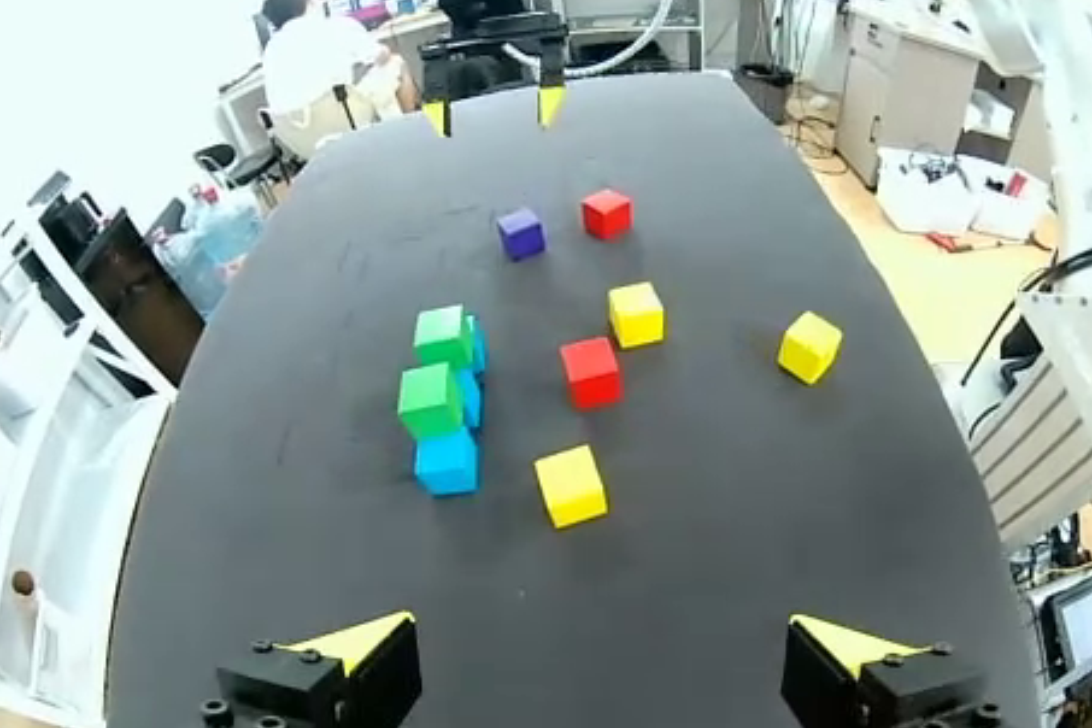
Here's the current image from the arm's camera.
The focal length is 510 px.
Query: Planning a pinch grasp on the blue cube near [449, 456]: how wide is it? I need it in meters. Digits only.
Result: 0.04
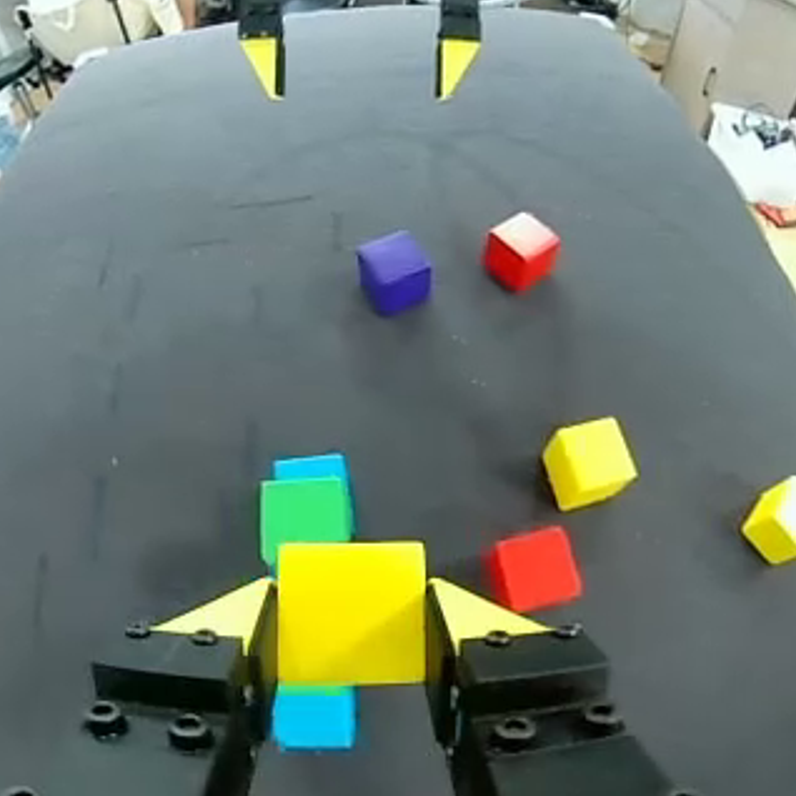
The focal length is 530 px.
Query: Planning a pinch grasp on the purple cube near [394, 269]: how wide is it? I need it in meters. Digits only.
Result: 0.04
